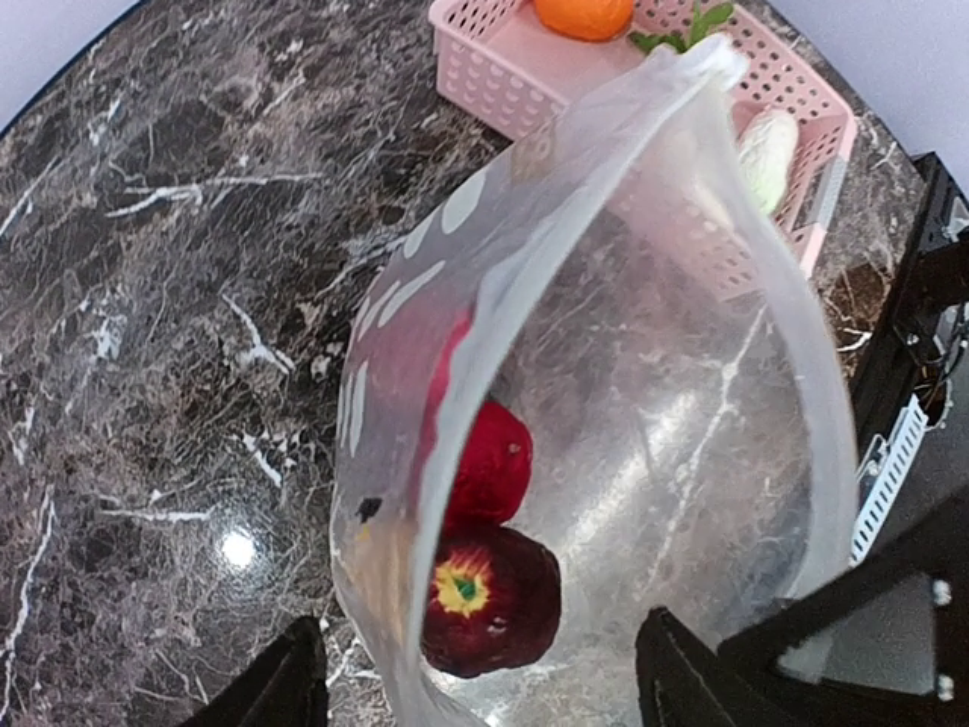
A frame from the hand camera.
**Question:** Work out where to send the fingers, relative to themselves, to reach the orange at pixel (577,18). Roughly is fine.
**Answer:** I'd say 8 cm to the right, 20 cm up and 36 cm forward.

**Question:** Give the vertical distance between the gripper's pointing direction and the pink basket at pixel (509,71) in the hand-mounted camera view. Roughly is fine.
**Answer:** Approximately 14 cm up.

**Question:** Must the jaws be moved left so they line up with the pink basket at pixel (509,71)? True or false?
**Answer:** False.

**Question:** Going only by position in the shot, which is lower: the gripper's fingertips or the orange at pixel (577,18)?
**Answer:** In the shot, the gripper's fingertips appear lower than the orange at pixel (577,18).

